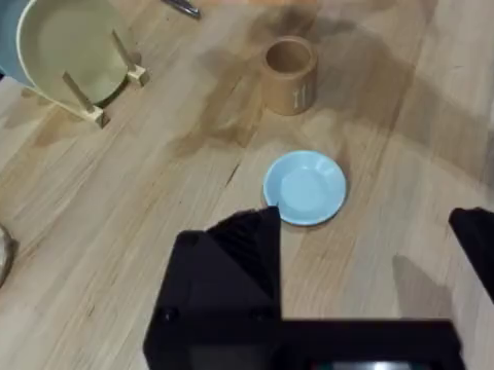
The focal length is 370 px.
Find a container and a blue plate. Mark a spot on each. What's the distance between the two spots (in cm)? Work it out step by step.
Container: pixel (291, 75), depth ≈ 35.9 cm
Blue plate: pixel (305, 187), depth ≈ 36.5 cm
Difference across the image ≈ 10.8 cm
Depth difference = 36.5 - 35.9 = 0.6 cm
Straight-line distance = √(difference across the image² + depth difference²) = √(10.8² + 0.6²) = 10.8 cm
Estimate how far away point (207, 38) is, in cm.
46.4
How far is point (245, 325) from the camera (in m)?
0.12
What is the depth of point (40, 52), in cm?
34.2
